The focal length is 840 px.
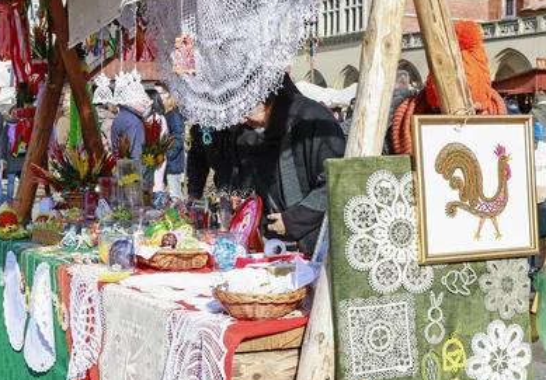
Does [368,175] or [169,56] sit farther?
[169,56]

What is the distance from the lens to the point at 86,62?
5.26 metres

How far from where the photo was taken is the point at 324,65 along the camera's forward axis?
155ft

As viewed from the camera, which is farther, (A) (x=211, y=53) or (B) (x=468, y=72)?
(A) (x=211, y=53)

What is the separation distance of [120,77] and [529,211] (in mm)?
4786

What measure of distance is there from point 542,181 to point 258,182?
221cm

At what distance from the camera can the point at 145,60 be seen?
5012 millimetres

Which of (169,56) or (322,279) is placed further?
(169,56)

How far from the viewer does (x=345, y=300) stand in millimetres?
2418

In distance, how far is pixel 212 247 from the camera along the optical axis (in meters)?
3.52

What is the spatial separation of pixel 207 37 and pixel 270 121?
0.59m

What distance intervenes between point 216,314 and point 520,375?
982 millimetres

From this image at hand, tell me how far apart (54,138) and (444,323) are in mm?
3440

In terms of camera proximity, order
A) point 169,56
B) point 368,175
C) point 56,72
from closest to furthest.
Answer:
point 368,175 < point 169,56 < point 56,72

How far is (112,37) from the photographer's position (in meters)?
4.96

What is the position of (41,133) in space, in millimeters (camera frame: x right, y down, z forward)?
(-1370, -331, 5019)

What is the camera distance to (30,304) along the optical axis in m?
3.95

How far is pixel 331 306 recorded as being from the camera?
2.45m

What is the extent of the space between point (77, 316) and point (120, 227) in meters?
0.67

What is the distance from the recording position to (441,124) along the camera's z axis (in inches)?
99.1

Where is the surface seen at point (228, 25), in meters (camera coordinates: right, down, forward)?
(-0.17, -0.63, 3.27)

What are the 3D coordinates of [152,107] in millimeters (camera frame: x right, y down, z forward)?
(-1090, -746, 7657)

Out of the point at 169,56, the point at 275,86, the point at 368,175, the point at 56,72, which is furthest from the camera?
the point at 56,72
